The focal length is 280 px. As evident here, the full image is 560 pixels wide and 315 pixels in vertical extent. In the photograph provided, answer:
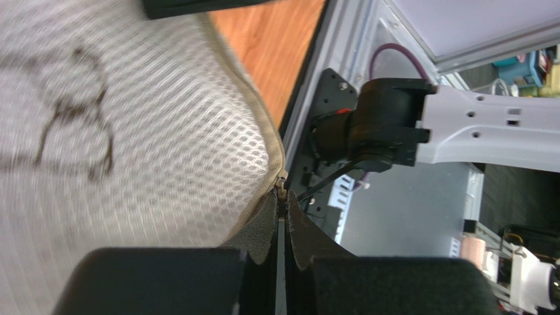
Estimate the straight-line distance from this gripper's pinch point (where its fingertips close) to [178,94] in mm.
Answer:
112

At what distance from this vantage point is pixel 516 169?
10.859 ft

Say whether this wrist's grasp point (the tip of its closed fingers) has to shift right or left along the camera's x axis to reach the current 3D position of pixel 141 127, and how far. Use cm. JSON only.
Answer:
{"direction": "left", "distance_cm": 9.9}

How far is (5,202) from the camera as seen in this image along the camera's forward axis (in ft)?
0.55

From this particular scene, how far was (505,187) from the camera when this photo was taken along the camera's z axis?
3095 millimetres

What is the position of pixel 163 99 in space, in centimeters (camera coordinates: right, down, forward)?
(-8.5, -4.3, 20.0)

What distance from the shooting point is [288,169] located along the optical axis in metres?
0.35

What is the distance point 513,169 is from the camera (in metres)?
3.27

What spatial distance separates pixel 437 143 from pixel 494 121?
0.150ft

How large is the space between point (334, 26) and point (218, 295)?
0.45 m

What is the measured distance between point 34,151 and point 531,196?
4.78 metres

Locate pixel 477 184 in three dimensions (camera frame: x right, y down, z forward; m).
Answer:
(0.481, 0.060, 0.699)

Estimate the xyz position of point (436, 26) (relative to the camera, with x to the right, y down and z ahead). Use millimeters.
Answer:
(290, -255, 534)

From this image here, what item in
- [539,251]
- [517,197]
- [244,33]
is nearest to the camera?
[244,33]

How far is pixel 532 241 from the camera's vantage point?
2.92 m

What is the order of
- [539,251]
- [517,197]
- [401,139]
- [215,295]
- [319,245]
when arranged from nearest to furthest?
[215,295]
[319,245]
[401,139]
[539,251]
[517,197]

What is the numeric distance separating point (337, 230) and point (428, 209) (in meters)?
0.26

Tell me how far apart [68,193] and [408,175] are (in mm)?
498

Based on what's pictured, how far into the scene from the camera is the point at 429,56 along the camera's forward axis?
1.915 feet

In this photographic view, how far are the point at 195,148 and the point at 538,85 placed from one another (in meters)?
4.08

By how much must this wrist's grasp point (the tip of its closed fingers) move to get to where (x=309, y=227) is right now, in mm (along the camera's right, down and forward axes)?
(9, 3, -55)

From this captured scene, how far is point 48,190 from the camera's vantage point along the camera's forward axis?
0.589ft

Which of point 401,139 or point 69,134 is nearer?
point 69,134

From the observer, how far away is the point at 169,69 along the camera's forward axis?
0.20 m

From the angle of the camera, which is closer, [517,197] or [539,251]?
[539,251]

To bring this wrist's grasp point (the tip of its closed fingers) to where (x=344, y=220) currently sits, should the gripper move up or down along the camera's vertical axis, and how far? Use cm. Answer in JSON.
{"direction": "down", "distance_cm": 6.8}
